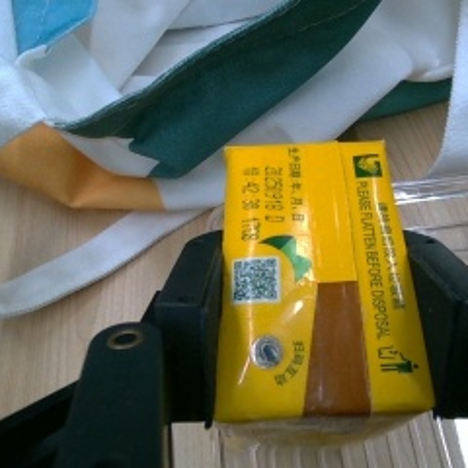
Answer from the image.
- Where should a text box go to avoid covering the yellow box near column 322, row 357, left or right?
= left
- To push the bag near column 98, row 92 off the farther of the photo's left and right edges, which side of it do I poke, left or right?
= left
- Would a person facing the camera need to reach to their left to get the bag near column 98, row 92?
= no
